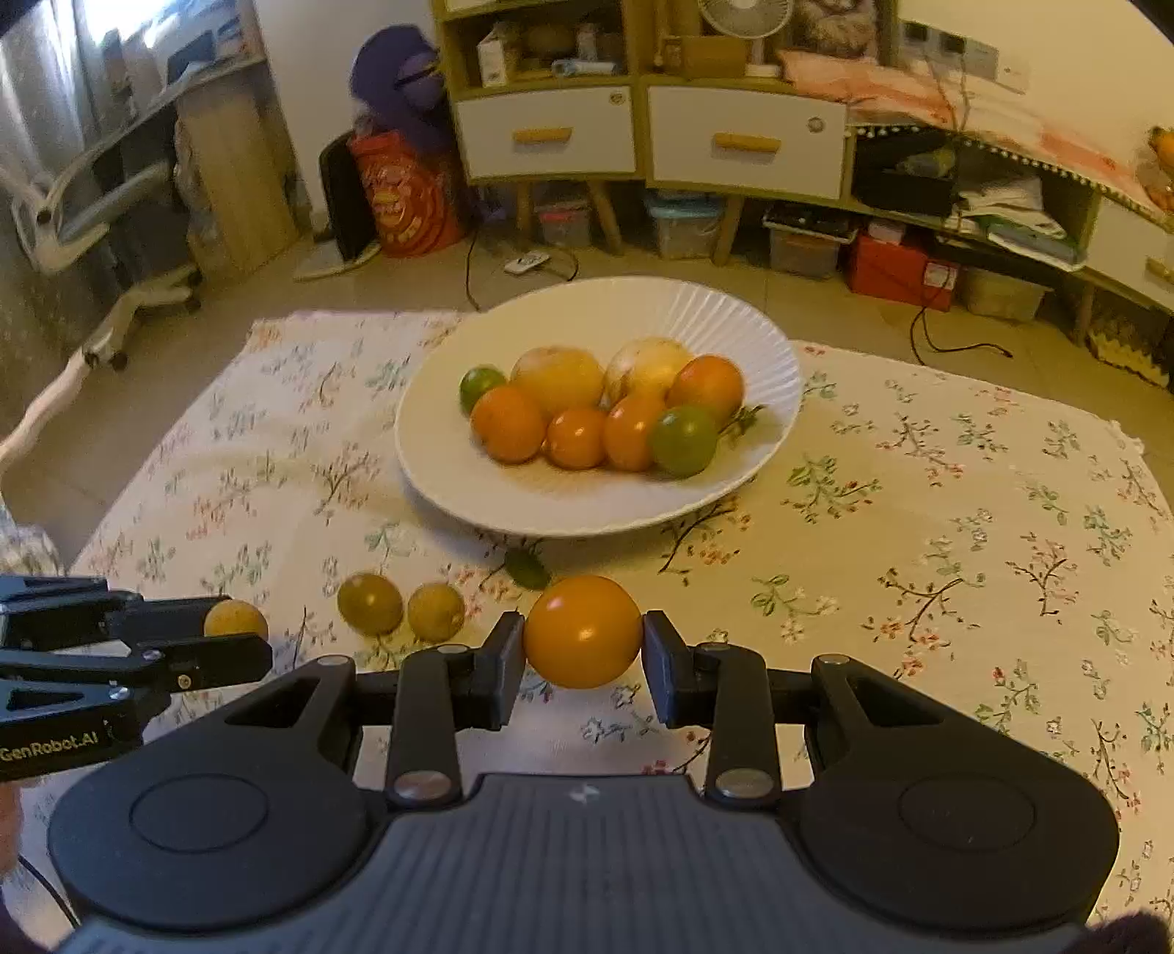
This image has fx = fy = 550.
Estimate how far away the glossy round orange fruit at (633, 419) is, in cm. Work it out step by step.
Actual size: about 3.8 cm
Edge pixels: (621, 470), (641, 391)
Apparent size = sqrt((641 - 621)^2 + (470 - 391)^2) = 81 px
Depth = focal length * actual size / apparent size = 550 * 3.8 / 81 = 25.8 cm
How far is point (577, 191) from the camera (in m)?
1.024
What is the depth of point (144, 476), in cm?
32.8
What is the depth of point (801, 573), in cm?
23.1
